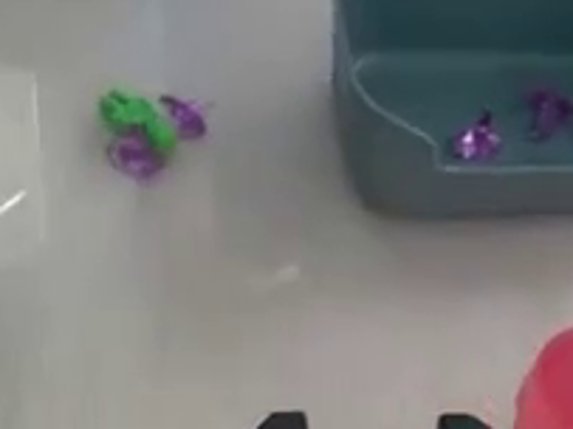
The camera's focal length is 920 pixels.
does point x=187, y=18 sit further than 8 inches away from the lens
yep

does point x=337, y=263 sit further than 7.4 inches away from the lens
yep

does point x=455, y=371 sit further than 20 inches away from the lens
nope

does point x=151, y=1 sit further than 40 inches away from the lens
nope

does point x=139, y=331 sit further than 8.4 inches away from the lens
yep

